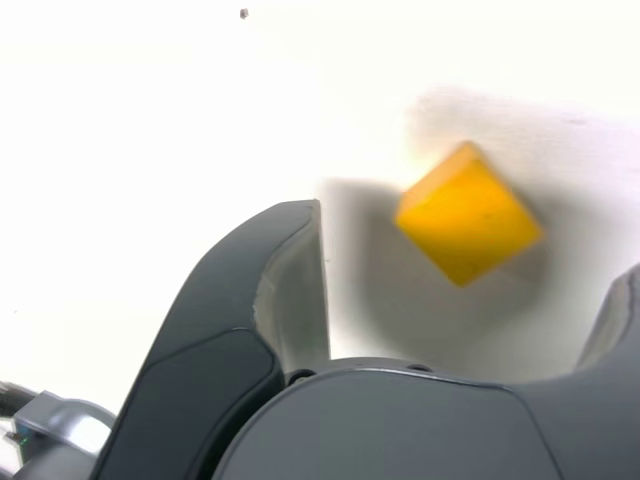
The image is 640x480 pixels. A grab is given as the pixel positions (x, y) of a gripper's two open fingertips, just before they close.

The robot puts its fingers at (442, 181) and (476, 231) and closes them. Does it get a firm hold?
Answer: No

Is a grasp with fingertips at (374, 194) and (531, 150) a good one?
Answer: Yes

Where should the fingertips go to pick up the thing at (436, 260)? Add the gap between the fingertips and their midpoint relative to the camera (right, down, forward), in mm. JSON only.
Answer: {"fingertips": [[412, 132], [503, 275]], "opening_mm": 81, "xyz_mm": [66, -16, 181]}

